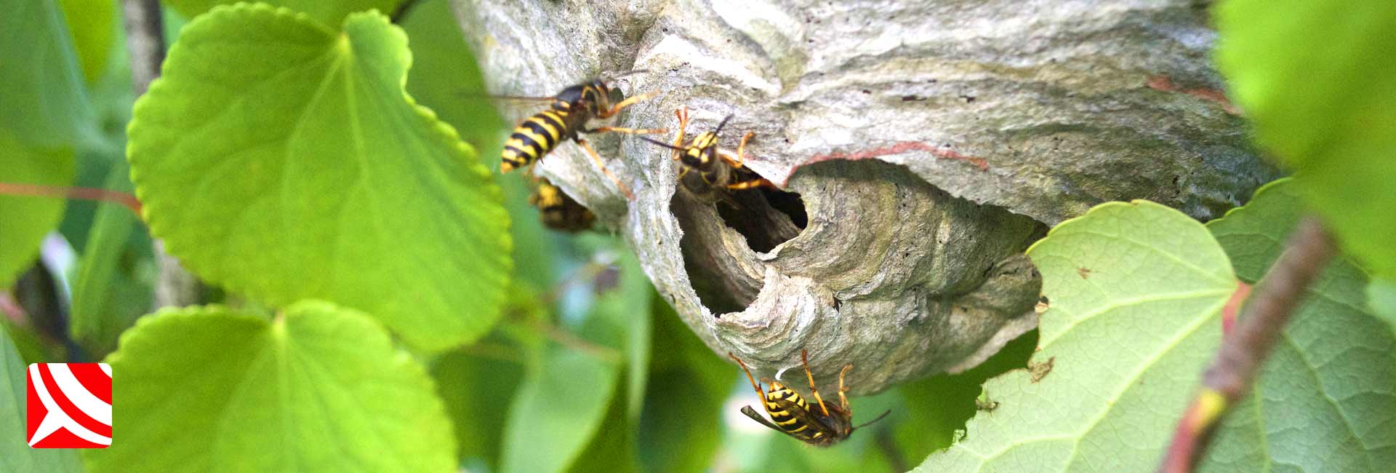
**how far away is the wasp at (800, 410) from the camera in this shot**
The depth is 126 mm.

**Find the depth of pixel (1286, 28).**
It's roughly 68 mm from the lens.

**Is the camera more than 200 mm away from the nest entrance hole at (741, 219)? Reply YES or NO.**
NO

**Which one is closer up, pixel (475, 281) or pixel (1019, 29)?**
Pixel (1019, 29), by the look of it.

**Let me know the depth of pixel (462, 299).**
Looks like 127 mm.

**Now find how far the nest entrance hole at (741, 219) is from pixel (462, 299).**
They're about 34 mm apart.

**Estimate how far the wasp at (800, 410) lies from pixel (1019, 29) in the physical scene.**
I'd say 54 mm.

